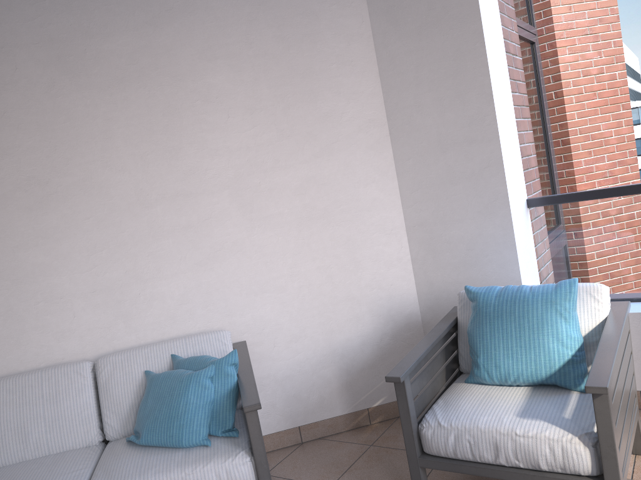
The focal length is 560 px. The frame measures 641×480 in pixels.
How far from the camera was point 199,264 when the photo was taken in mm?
2915

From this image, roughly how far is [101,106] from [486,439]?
7.64ft

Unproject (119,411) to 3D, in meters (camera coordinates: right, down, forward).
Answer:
(-0.94, 0.80, 2.59)

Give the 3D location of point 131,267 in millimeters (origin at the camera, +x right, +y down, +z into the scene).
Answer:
(-973, 143, 2851)

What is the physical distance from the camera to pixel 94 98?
2.77 meters

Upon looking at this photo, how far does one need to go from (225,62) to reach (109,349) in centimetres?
160

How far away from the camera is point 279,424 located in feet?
10.0

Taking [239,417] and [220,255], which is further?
[220,255]

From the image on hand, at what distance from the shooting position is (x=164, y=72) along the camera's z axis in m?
2.82

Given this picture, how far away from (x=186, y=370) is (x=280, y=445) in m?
0.89

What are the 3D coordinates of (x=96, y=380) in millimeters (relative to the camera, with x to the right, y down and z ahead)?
(-1099, 688, 2719)

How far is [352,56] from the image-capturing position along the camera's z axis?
300 cm

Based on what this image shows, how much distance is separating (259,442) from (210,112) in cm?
165

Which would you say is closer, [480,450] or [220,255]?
[480,450]

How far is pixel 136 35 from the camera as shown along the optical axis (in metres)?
2.79

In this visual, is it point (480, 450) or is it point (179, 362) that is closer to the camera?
point (480, 450)

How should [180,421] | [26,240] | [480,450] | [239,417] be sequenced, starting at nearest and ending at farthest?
[480,450], [180,421], [239,417], [26,240]

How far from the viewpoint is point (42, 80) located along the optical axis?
2.72 metres

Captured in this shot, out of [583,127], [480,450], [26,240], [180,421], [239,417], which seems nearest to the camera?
[480,450]

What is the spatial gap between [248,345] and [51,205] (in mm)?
1223

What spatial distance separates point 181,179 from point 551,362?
1.94 meters

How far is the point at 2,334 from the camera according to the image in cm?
276

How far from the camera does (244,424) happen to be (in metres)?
2.50
